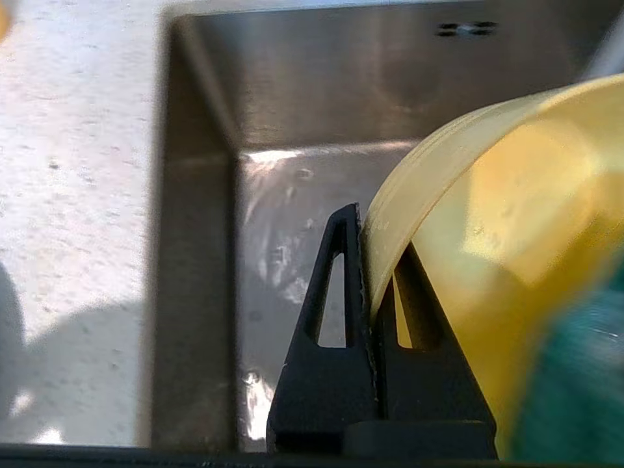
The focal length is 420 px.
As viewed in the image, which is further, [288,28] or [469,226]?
[288,28]

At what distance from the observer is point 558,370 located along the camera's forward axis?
0.142 metres

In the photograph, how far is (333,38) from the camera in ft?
1.172

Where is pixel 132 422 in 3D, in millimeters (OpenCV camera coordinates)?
(-99, 104, 231)

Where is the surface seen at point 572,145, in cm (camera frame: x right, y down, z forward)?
(8.8, -3.0, 14.1)

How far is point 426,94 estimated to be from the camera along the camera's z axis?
0.427 m

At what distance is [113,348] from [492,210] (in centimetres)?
21.7

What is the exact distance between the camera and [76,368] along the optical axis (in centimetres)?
24.0

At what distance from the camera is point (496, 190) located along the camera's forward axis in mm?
149

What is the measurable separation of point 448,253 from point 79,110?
0.277m

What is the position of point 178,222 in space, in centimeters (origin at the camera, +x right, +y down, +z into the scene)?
(-10.0, -0.9, 31.6)

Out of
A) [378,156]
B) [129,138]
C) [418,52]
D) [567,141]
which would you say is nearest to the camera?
[567,141]

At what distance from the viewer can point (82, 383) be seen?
23.7 cm

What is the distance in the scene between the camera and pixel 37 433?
228 mm

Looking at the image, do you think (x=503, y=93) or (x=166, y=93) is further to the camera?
(x=503, y=93)

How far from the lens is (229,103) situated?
42.0cm

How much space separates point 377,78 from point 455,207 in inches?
11.37

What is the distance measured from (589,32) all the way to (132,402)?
456 millimetres

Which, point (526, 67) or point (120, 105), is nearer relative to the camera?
point (120, 105)

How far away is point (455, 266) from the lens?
6.12 inches

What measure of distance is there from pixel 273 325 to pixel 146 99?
0.813 ft

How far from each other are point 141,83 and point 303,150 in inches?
8.59

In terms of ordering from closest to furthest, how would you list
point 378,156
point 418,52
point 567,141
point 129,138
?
point 567,141 → point 129,138 → point 418,52 → point 378,156
